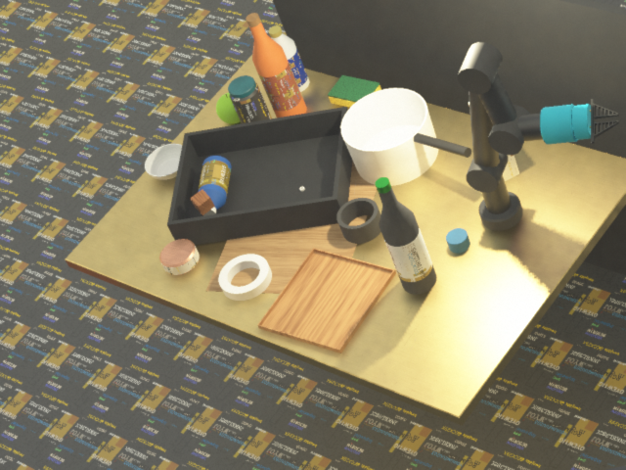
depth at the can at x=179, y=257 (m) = 4.13
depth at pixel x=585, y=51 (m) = 4.02
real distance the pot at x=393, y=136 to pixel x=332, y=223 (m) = 0.28
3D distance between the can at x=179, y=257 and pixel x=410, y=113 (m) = 0.62
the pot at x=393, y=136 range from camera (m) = 4.24
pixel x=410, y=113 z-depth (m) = 4.22
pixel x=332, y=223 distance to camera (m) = 4.11
